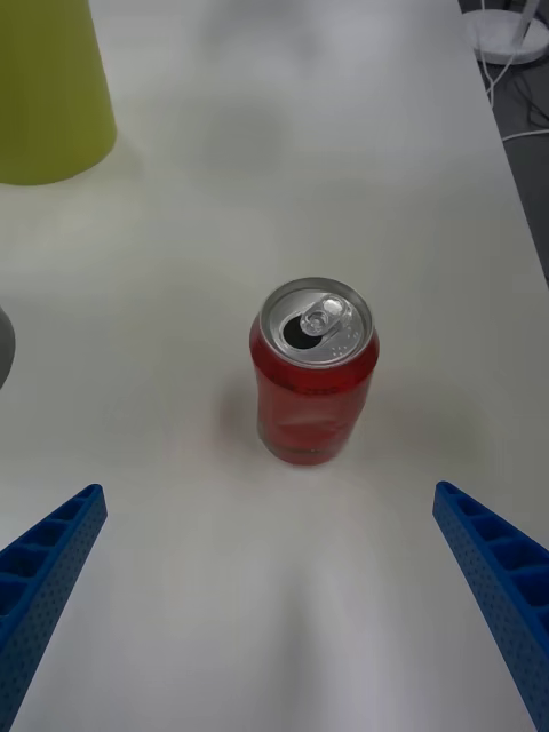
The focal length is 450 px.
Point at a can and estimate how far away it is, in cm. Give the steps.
Pixel: (315, 359)
Edge pixels: (256, 376), (374, 365)
Size in pixels = √((374 − 256)² + (376 − 365)²) = 119 px
Physical size ≈ 5.9 cm
Depth = focal length × physical size ÷ size in pixels = 450 × 5.9 ÷ 119 = 22.3 cm
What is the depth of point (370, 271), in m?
0.40
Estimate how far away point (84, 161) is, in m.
0.47
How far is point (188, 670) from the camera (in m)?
0.25
